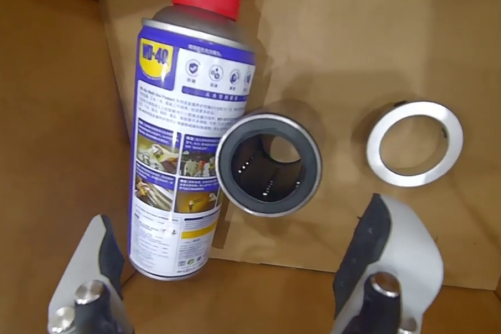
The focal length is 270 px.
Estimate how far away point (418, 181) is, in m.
0.156
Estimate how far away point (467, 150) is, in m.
0.152
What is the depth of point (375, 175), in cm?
17.4
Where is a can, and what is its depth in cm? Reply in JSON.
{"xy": [195, 69], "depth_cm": 12.3}
